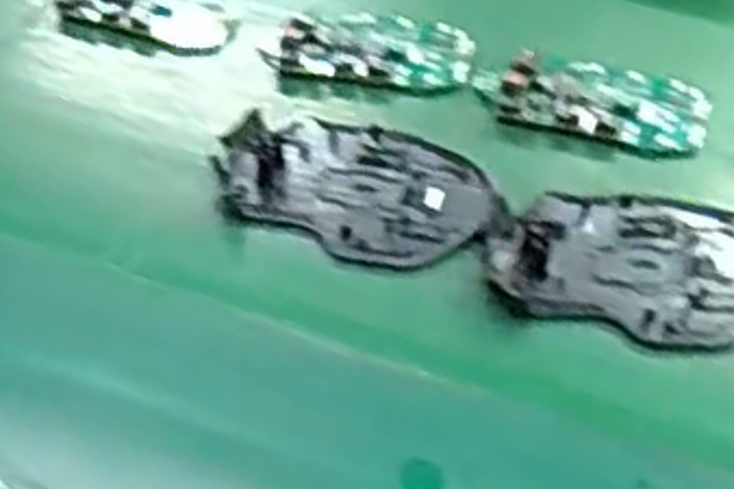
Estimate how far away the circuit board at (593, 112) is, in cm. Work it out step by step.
Endpoints: (476, 79), (707, 128)
True size ≈ 10.6 cm
Apparent size = √((707 - 476)² + (128 - 79)²) = 236 px
Focal length ≈ 1240 px
Depth = focal length × true size / apparent size = 1240 × 10.6 / 236 = 55.7 cm
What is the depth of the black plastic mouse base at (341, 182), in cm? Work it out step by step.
Endpoints: (219, 137), (494, 228)
True size ≈ 12.5 cm
Apparent size = √((494 - 219)² + (228 - 137)²) = 290 px
Depth = focal length × true size / apparent size = 1240 × 12.5 / 290 = 53.4 cm
